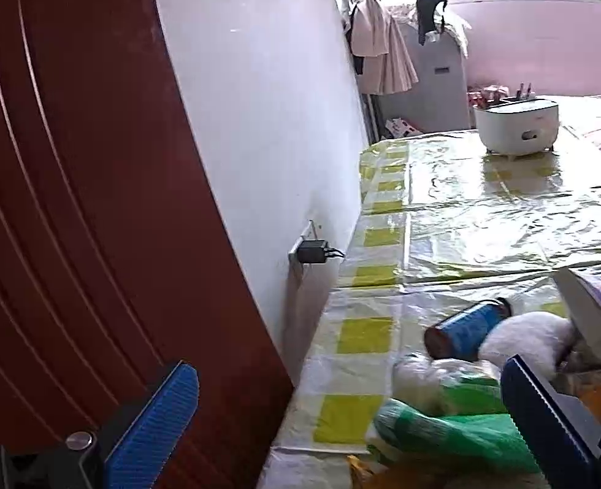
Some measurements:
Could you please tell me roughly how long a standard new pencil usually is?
A standard new pencil is usually about 19 centimetres long, or roughly 7.5 inches.
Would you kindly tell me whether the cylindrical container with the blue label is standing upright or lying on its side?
It is lying on its side.
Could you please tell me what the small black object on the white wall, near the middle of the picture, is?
A plug or charger in a socket
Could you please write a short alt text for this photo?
A robot's view of a cluttered table with a shiny checked cover, beside a white wall and a dark red panel.
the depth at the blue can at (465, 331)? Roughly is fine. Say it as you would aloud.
thirty-one centimetres
